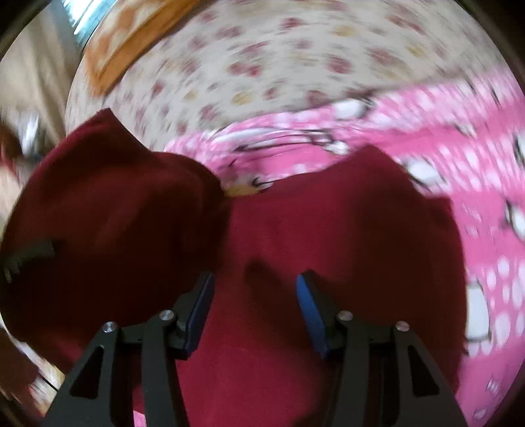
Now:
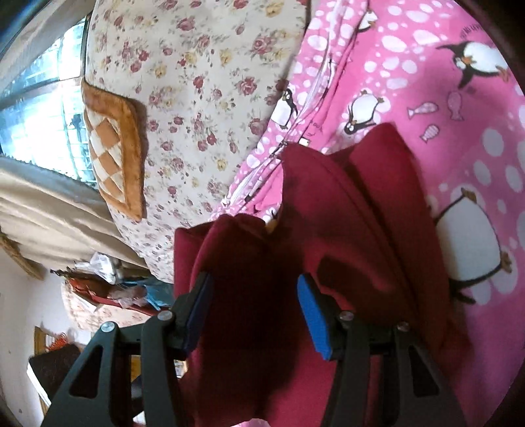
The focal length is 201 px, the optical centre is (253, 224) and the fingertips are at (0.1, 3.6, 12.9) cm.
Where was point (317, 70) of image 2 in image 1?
[408, 114]
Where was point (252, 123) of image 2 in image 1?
[313, 92]
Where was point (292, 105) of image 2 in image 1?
[365, 114]
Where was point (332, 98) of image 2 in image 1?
[402, 142]
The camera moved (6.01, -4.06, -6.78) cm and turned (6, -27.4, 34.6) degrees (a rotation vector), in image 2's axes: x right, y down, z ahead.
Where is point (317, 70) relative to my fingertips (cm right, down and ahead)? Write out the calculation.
Same point in image 1: (408, 114)
Lens distortion: too large to triangulate
Estimated depth ≈ 15.7 cm
Right of the camera ≈ 6.7 cm
Down from the camera ≈ -16.1 cm
From the fingertips = (right, down, depth) - fingertips = (6.7, -16.1, 15.7) - (0.1, 3.6, 12.9) = (6.6, -19.7, 2.8) cm
Between the fingers? no
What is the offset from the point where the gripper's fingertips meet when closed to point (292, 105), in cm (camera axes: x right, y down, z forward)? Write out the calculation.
Same point in image 1: (365, 114)
Lens distortion: noticeable, but triangulation still works here
Without the rotation = (365, 114) rotated by (-6, 27.4, -34.6) degrees = (400, 18)
Disparity in x = 400 - 292 = 108 px
Pixels from centre = 400 - 253 = 147 px
Depth = (focal length × move right - pixels from centre × move ahead) / disparity = (201 × 6.01 - 147 × (-6.78)) / 108 = (1208.01 - (-996.66)) / 108 = 2204.67 / 108 = 20.4 cm
Right of the camera ≈ 4.6 cm
Down from the camera ≈ -14.0 cm
From the fingertips = (right, down, depth) - fingertips = (4.6, -14.0, 20.4) - (0.1, 3.6, 12.9) = (4.5, -17.6, 7.5) cm
Between the fingers? no
